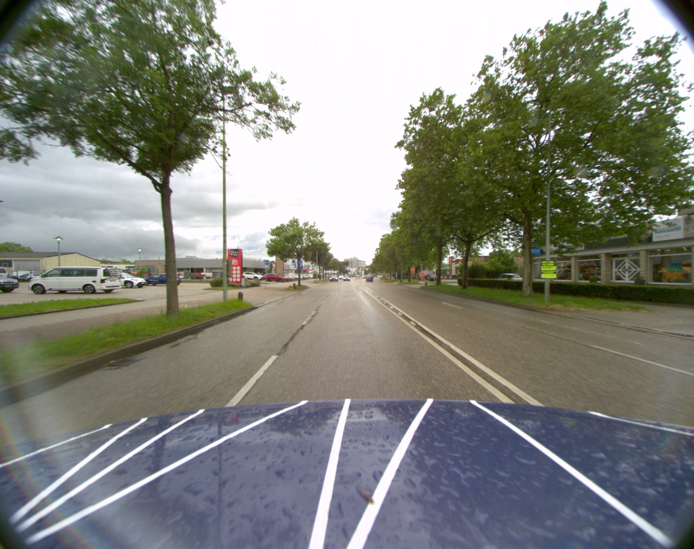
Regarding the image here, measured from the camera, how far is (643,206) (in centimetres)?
1198

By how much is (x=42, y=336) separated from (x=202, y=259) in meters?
44.4

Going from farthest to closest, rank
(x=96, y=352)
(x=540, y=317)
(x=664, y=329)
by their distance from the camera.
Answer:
(x=540, y=317) → (x=664, y=329) → (x=96, y=352)

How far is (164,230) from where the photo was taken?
24.8 ft

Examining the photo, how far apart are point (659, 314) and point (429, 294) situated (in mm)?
13585

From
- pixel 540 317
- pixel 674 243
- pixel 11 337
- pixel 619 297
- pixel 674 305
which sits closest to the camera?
pixel 11 337

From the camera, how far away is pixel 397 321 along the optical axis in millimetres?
8635

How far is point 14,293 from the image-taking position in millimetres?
18399

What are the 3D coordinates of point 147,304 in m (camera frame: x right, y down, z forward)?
(-10.83, 1.45, 13.12)

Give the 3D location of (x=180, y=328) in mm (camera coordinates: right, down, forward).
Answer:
(-5072, 1530, 7339)

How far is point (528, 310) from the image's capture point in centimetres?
1191

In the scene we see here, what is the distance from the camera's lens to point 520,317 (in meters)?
10.0

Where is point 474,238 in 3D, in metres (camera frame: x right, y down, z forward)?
(11.66, -3.56, 22.51)

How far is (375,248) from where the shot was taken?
63.6m

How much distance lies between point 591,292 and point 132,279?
3780 centimetres

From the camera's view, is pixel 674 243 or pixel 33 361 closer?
pixel 33 361

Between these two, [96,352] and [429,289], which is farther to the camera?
[429,289]

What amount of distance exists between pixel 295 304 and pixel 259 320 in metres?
5.22

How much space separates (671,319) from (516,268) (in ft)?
118

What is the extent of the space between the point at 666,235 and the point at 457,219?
17085 mm

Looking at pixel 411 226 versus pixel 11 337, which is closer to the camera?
pixel 11 337

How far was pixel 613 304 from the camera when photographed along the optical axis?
37.3ft

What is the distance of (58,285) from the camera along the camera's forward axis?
1732 cm
